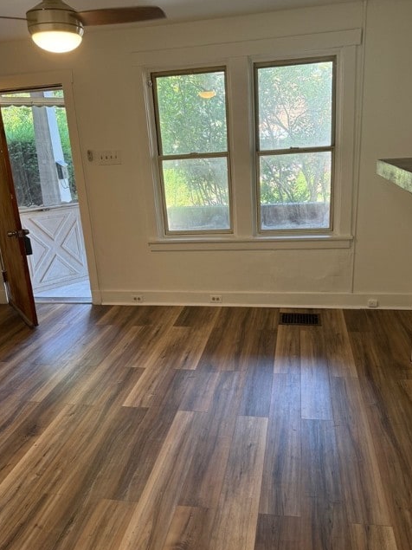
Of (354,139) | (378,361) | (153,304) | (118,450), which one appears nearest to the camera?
(118,450)

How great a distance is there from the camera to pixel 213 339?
137 inches

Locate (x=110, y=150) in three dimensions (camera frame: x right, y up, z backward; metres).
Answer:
(-0.91, 1.19, -3.93)

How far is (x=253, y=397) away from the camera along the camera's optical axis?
8.63ft

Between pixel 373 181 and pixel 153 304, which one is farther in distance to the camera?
pixel 153 304

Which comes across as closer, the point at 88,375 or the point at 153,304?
the point at 88,375

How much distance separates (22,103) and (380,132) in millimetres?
4556

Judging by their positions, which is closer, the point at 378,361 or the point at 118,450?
the point at 118,450

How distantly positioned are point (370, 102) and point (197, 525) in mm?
3268

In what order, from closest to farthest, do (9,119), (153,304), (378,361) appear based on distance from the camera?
(378,361), (153,304), (9,119)

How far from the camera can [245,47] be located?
3.46 m

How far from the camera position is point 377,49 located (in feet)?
10.7

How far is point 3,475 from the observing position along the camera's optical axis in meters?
2.12

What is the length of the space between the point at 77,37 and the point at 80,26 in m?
0.06

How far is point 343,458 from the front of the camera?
6.81 ft

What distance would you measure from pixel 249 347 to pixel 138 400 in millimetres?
1019

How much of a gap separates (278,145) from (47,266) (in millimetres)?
3829

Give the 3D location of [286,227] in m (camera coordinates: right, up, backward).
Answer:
(0.77, 0.45, -3.90)

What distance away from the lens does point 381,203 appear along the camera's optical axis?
358cm

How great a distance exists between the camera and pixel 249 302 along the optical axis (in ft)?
13.4

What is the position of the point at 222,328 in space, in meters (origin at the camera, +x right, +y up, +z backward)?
(0.14, -0.48, -3.66)

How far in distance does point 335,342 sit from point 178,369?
1.25 meters

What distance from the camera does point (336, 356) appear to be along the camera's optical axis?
3.05 m
